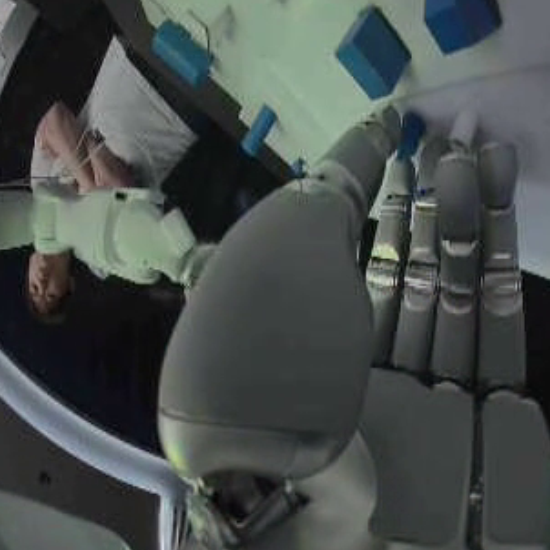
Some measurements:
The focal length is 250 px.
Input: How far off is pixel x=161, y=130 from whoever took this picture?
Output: Approximately 0.672 meters.
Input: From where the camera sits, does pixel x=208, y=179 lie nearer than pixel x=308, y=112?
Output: No.
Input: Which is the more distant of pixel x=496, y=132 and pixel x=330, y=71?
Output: Pixel x=330, y=71.
